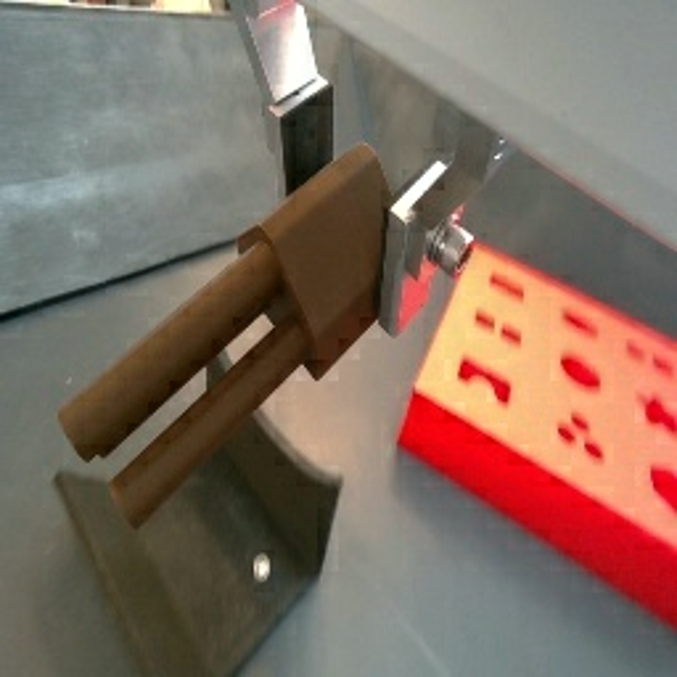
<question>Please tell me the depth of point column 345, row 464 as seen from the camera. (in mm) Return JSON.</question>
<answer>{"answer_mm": 318}</answer>
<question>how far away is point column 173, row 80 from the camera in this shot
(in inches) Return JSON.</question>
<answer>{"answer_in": 18}</answer>
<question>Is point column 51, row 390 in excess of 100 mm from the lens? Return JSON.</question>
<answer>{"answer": true}</answer>
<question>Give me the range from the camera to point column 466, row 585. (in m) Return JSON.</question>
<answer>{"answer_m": 0.27}</answer>
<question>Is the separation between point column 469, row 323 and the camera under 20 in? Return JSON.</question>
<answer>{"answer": true}</answer>
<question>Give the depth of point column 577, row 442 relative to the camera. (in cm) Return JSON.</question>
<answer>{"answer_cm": 30}</answer>
